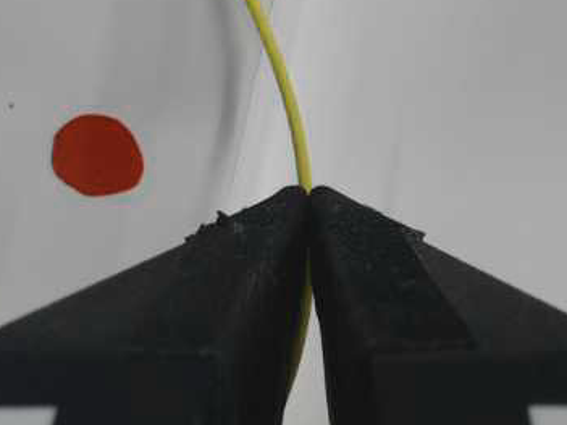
### Report the depth value at point [165, 78]. Give it in mm. Tell me briefly.
Depth: 185 mm.

### Give an estimate of the distance between point [0, 52] and point [412, 186]. Give it in mm. Tell me briefly.
Around 85 mm, point to point.

### Say how far point [165, 78] is from point [351, 120]. Give it in mm. Tell me briefly.
Estimated: 42 mm.

### what depth is point [351, 120] at
Give it in mm. Tell me briefly.
Estimated at 207 mm.

### Compute the norm of the vector from point [456, 58] to point [448, 37]. Give it in mm. Tell me briefly.
~5 mm

### Estimate how far from the lens point [456, 58] is. Give it in mm. Answer in a sentence.
It's about 205 mm away.

### I need to know if point [0, 52] is closer than 90 mm to the camera. Reply YES or NO.
NO

### Tell me the distance between the camera and point [412, 186]. Give it in mm. Tell me briefly.
Somewhere near 211 mm.

